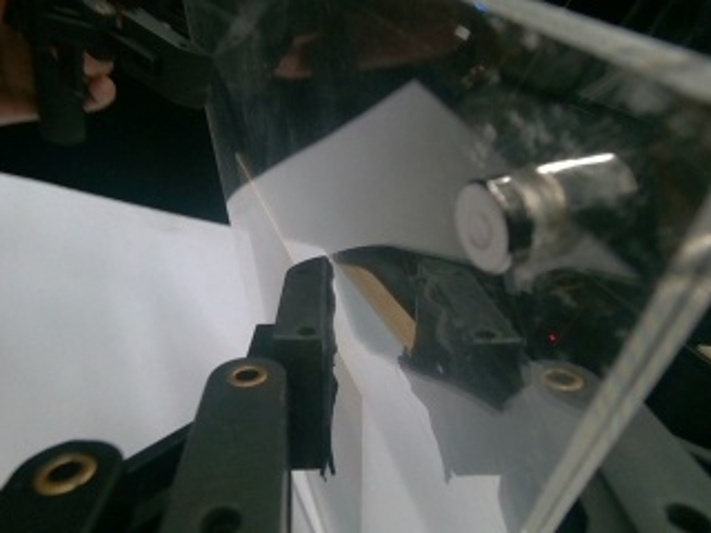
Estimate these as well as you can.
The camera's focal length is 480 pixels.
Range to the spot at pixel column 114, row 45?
19.7 cm.
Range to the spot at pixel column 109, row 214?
53.0 cm.
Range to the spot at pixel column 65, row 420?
30.0 cm.
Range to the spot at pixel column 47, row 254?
42.5 cm.
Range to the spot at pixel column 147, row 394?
35.0 cm.
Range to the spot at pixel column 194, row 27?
23.7 cm.
